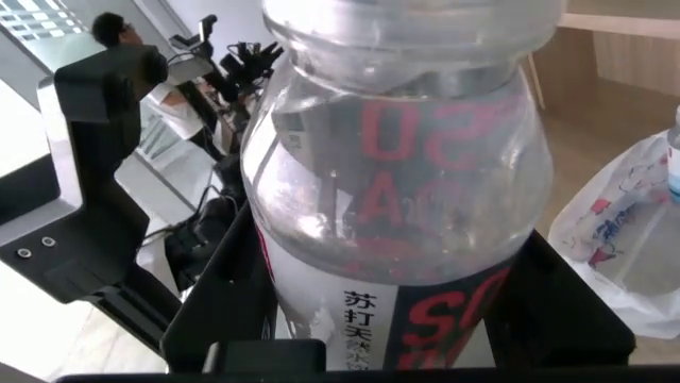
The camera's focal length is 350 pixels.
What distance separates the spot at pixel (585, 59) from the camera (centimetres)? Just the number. 79.8
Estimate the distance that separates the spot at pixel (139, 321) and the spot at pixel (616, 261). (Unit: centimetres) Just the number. 65.3
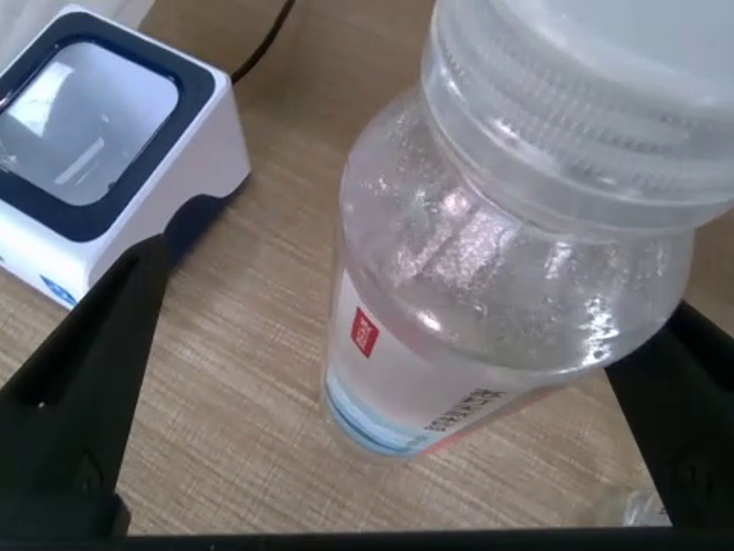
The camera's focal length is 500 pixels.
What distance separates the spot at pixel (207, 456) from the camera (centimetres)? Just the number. 20.3
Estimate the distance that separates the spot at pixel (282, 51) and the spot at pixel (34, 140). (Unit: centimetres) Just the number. 16.8
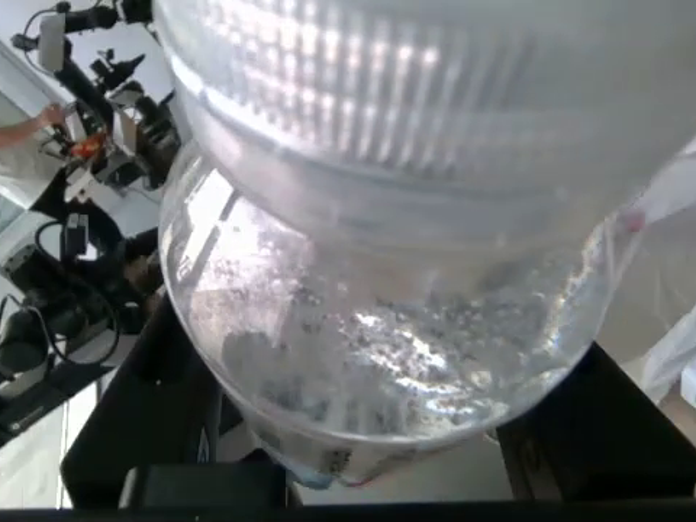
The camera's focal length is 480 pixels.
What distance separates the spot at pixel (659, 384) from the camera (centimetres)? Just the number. 45.4
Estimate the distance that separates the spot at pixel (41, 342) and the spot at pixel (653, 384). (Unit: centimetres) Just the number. 70.9
